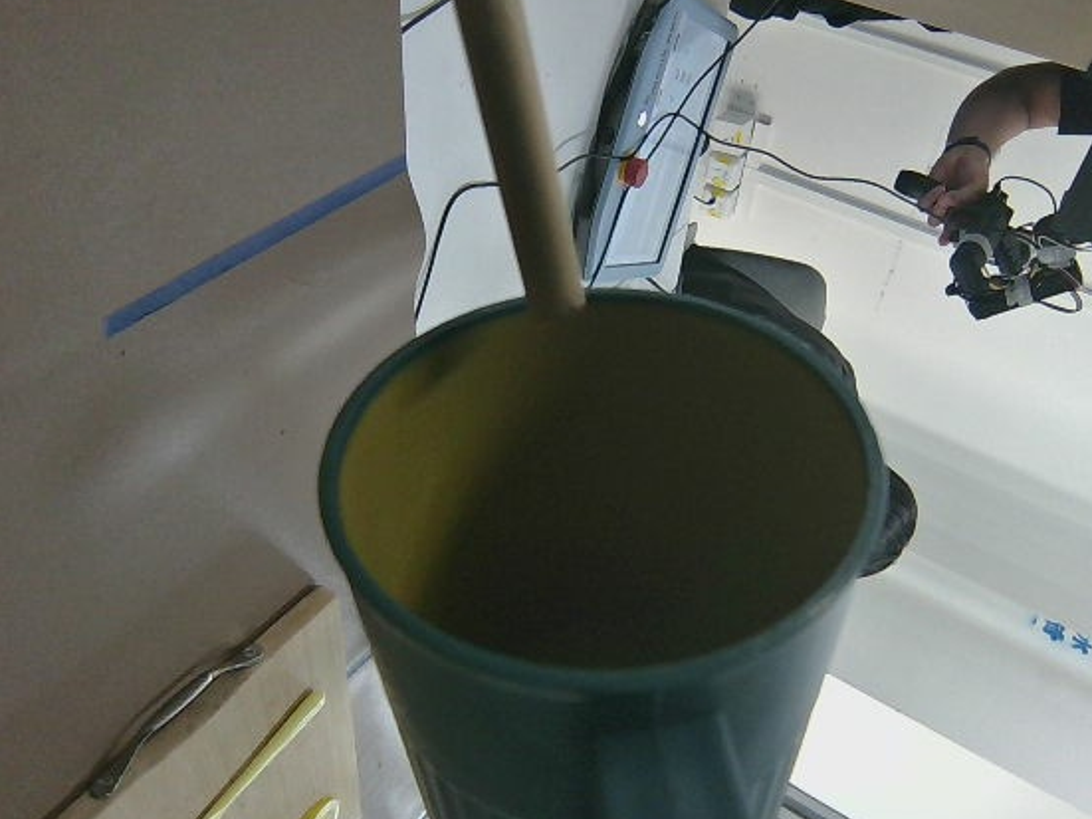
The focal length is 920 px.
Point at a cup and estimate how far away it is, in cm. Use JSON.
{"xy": [581, 578], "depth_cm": 18.8}
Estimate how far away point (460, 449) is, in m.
0.163
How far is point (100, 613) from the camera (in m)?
0.456
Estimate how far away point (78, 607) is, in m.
0.440
